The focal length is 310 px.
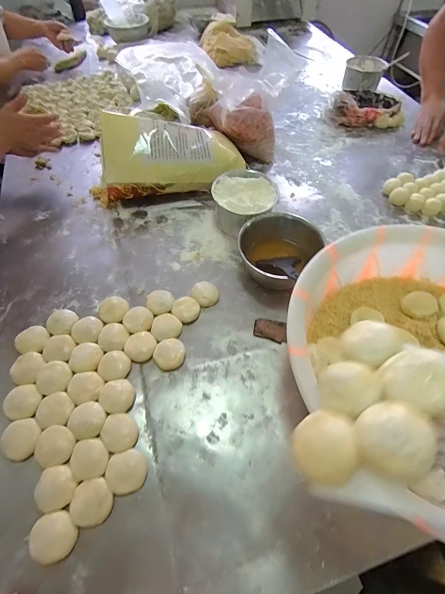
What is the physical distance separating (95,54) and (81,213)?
902 mm

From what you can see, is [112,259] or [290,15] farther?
[290,15]

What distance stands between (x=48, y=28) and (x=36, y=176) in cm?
73.4

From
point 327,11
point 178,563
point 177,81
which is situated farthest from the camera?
point 327,11

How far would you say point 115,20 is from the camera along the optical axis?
1.261 metres

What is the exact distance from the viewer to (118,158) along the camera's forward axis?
75.4cm

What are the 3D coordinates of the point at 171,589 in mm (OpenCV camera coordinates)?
(-68, 392, 412)

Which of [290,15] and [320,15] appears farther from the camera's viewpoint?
[320,15]

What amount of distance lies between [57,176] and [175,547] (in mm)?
905

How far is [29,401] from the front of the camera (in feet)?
1.726

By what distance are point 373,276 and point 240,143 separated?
1.811 feet

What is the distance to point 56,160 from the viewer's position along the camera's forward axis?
0.907 m

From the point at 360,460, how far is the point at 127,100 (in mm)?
1219

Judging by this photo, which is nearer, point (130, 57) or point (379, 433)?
point (379, 433)

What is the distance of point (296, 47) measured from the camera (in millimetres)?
1474

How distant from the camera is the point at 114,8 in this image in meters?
1.257

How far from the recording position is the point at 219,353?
23.54 inches

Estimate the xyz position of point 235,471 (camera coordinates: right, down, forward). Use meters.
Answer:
(0.020, 0.276, 0.486)

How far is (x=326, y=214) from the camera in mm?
799

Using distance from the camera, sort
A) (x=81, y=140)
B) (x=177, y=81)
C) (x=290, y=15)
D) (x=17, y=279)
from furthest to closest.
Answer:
1. (x=290, y=15)
2. (x=177, y=81)
3. (x=81, y=140)
4. (x=17, y=279)

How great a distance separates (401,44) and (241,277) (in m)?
2.246

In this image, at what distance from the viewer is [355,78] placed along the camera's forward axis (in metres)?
1.079

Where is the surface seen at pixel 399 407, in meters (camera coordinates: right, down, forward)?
(0.151, 0.094, 0.262)
